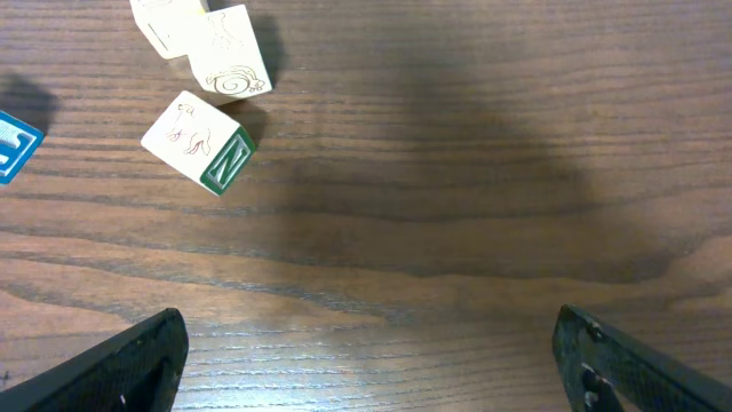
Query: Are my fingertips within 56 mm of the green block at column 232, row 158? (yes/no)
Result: No.
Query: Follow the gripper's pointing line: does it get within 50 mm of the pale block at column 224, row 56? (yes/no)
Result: No.
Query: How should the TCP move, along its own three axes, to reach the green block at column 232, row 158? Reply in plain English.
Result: Shift 59 mm left, 20 mm up and 89 mm forward.
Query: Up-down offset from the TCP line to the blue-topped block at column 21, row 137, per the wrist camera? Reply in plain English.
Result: Offset is 29 mm up.
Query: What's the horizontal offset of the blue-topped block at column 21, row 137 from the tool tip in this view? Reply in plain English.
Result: That's 158 mm left.
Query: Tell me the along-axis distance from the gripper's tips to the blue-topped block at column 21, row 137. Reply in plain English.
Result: Around 94 mm forward.
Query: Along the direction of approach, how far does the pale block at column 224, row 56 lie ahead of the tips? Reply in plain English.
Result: Roughly 103 mm.
